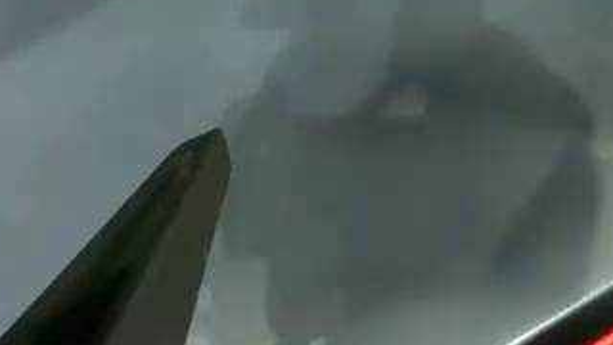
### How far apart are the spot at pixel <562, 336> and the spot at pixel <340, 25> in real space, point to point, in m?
0.100

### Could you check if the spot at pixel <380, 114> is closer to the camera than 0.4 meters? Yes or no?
yes

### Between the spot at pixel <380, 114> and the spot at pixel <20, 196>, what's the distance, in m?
0.099

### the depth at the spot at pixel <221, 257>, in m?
0.170

